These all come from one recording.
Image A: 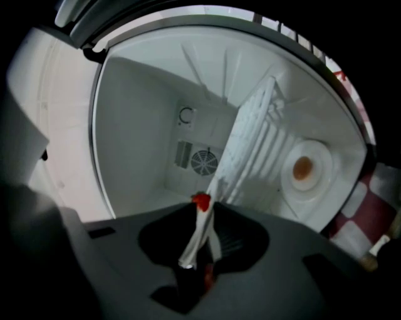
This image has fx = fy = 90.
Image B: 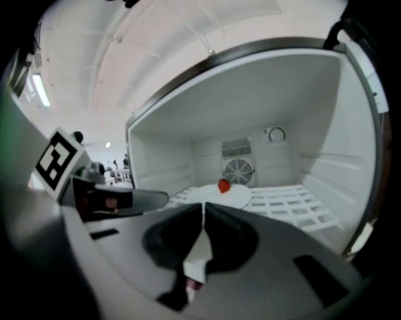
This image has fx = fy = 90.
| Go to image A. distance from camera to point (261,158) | 24.3 centimeters |
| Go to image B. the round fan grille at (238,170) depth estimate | 25.9 centimeters |
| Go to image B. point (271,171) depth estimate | 22.1 centimeters |
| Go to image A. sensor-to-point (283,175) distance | 21.8 centimeters |
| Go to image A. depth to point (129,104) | 11.2 centimeters |
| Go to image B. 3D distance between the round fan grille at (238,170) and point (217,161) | 7.2 centimeters |
